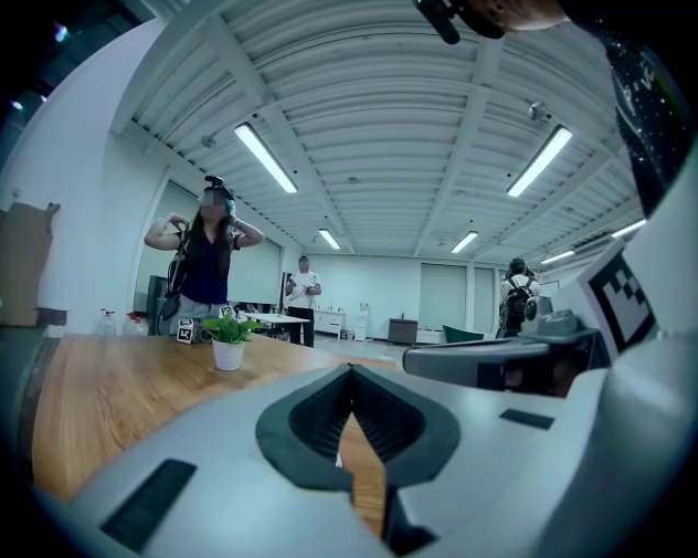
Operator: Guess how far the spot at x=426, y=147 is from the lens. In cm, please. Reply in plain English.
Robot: From the lens, the spot at x=426, y=147 is about 161.3 cm away.
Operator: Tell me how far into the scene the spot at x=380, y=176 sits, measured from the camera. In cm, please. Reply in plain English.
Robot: In camera coordinates, the spot at x=380, y=176 has a depth of 224.5 cm.
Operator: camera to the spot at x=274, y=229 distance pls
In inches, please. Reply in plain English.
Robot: The spot at x=274, y=229 appears at a camera distance of 168.4 in.
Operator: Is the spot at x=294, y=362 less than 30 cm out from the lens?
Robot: No.
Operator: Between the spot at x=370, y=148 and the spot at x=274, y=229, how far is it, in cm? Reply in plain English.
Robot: The 3D distance between the spot at x=274, y=229 and the spot at x=370, y=148 comes to 341.7 cm.
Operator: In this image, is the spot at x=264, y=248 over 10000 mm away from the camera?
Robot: No.
